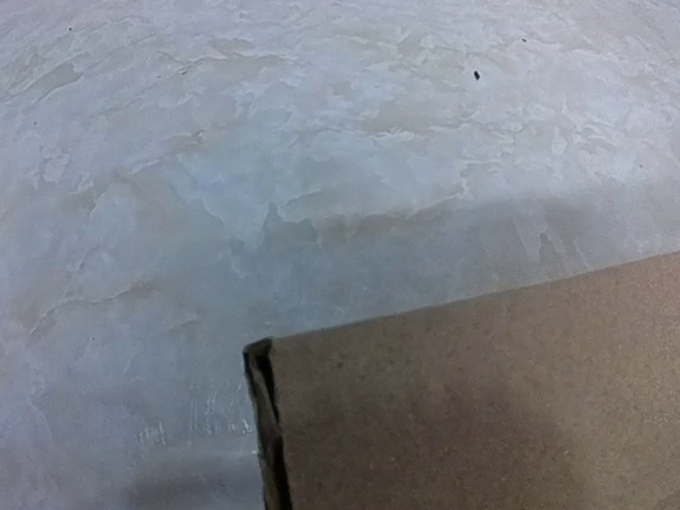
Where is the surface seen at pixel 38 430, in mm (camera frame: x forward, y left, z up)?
(137, 114, -65)

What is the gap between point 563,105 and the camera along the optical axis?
21.1 cm

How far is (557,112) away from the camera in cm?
20.8

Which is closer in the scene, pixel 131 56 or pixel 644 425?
pixel 644 425

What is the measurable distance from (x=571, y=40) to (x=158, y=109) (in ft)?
0.800

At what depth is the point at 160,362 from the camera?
151mm

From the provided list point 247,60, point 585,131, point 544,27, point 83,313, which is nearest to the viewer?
point 83,313

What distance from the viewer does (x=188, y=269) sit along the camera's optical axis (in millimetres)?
168

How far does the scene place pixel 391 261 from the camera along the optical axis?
0.555 feet

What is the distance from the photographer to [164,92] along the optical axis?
21.5cm

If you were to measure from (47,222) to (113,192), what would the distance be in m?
0.036

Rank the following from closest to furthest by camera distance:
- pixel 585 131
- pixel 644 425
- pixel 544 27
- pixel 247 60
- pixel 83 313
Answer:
pixel 644 425, pixel 83 313, pixel 585 131, pixel 247 60, pixel 544 27

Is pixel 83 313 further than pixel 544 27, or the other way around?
pixel 544 27

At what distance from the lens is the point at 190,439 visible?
5.46 inches

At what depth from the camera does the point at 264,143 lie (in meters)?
0.196

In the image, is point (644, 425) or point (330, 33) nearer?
point (644, 425)

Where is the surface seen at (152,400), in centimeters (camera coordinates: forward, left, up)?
(14.5, 6.5, -5.0)

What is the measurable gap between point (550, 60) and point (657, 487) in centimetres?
22.2

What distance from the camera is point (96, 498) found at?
12.7 centimetres

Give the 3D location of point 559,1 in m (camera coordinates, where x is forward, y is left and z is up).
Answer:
(0.263, -0.154, 0.179)

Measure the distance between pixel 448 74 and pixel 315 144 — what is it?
8.2 cm

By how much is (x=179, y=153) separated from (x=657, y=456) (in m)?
0.225
